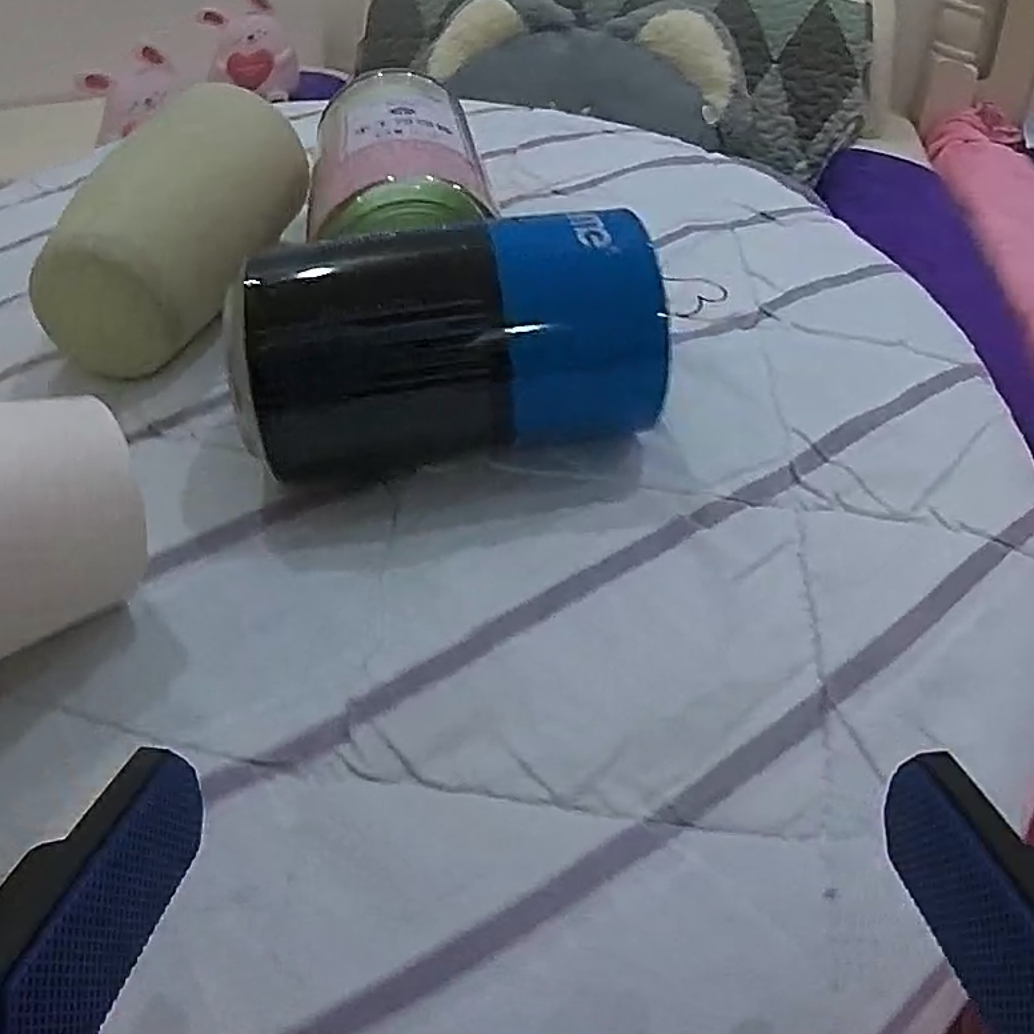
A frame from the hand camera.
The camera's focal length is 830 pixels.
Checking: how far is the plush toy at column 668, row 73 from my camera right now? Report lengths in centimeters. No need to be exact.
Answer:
81 cm.
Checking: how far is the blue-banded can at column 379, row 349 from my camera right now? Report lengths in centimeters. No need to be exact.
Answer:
19 cm.
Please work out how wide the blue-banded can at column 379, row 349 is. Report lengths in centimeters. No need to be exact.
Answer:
6 cm.
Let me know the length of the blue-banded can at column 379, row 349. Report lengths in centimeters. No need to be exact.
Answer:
11 cm.
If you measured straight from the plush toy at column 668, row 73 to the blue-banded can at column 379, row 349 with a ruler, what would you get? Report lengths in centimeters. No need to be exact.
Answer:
80 cm.
